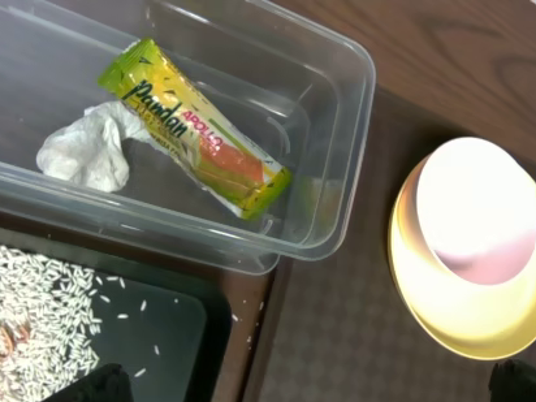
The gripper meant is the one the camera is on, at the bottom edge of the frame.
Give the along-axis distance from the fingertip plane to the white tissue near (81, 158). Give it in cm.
~17.0 centimetres
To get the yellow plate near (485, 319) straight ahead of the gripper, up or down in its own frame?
Down
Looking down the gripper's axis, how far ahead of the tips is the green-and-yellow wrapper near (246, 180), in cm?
~21.8 centimetres
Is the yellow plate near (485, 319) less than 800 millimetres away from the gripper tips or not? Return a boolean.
True
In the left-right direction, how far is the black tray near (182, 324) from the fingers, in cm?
Left by 8.6 centimetres
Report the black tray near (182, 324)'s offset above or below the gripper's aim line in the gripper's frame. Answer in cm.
Down by 10.9 centimetres
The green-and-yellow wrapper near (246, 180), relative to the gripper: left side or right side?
Left
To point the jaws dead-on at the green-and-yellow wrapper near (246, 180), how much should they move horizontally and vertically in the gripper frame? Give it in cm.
Left by 4.5 centimetres, down by 2.6 centimetres
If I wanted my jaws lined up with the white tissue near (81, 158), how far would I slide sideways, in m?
Left by 0.134 metres
